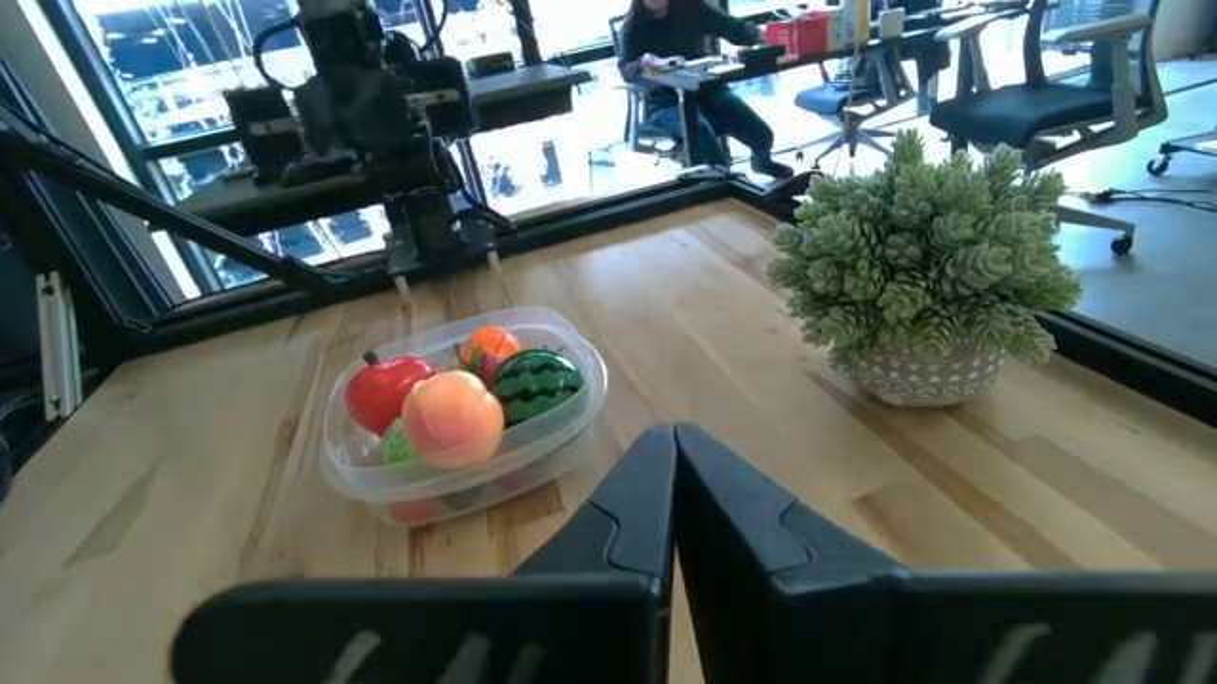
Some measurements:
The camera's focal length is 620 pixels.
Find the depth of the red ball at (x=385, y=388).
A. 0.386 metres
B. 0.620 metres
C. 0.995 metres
A.
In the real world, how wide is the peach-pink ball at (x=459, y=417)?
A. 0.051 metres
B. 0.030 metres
A.
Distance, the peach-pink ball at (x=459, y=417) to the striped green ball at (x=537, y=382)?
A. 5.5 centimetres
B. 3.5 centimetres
A.
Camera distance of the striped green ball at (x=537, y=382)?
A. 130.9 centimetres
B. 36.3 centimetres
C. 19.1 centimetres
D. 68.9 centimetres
B.
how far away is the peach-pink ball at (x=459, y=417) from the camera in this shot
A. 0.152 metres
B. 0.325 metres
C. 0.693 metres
B.
